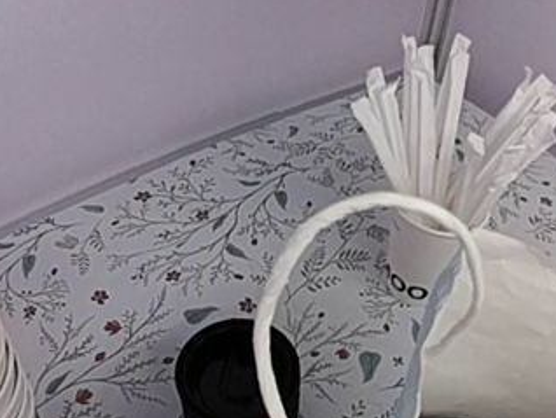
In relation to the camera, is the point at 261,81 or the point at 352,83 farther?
the point at 352,83

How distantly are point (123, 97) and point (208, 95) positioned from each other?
11.8 centimetres

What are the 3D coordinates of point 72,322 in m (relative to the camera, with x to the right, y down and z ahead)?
(-0.192, 0.100, 0.524)

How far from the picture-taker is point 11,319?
0.52 metres

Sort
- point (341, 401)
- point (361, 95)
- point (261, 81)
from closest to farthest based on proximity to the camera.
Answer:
point (341, 401) → point (261, 81) → point (361, 95)

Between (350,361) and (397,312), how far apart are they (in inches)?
2.98

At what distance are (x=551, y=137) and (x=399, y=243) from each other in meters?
0.16

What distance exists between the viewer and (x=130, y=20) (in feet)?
1.97

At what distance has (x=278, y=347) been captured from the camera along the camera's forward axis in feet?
1.40

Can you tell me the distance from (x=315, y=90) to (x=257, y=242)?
32.4cm

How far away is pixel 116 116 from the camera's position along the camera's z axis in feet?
2.16

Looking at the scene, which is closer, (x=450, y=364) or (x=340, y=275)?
(x=450, y=364)

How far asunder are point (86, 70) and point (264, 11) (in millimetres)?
232

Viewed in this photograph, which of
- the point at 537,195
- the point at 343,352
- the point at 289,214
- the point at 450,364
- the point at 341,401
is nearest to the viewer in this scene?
the point at 450,364

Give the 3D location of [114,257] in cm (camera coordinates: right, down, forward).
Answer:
(-16.5, 4.7, 58.7)

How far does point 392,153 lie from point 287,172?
0.26 meters

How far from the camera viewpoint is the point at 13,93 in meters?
0.56

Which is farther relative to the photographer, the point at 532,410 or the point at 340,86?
the point at 340,86

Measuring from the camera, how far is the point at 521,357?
0.28 metres

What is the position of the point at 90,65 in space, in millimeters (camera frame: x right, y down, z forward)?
(-200, -151, 601)

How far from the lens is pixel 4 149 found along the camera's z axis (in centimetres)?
58.5

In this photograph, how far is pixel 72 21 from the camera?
0.56m

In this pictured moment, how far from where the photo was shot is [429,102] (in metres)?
0.47
